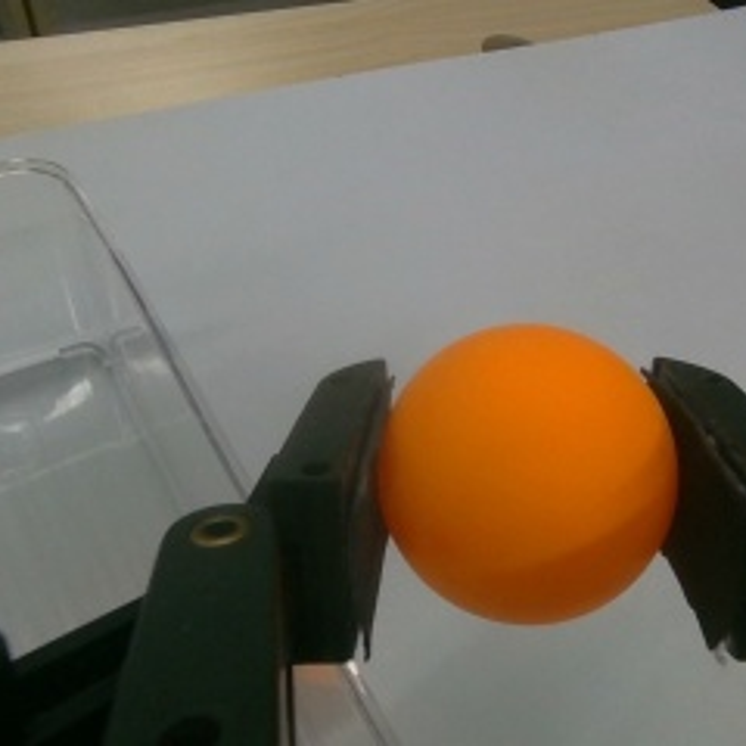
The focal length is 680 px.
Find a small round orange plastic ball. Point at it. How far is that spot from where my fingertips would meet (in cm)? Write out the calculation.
Where the fingertips would meet: pixel (511, 417), depth ≈ 11.4 cm
Small round orange plastic ball: pixel (529, 458), depth ≈ 6.7 cm
Ahead = object depth - fingertip depth = 6.7 - 11.4 = -4.7 cm
Right of the fingertips ≈ -0.2 cm
Down from the fingertips ≈ 0.1 cm
Straight-line distance = √(ahead² + right² + down²) = √((-4.7)² + (-0.2)² + 0.1²) = 4.7 cm
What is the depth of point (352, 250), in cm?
28.9
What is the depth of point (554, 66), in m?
0.417
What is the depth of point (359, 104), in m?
0.348
